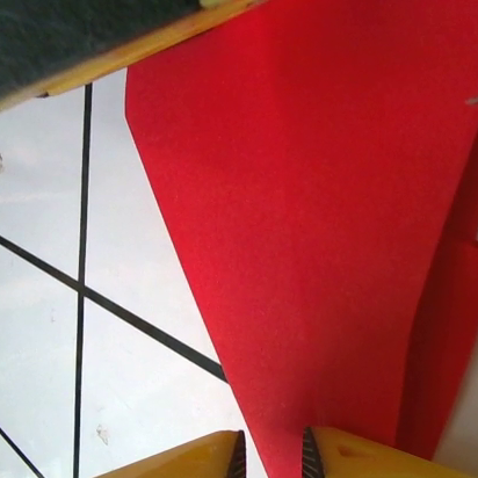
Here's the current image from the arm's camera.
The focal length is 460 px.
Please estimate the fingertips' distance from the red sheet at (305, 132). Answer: Close to 6.4 centimeters.
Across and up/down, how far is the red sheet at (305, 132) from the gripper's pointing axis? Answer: It's 0.6 centimeters to the right and 5.9 centimeters up.
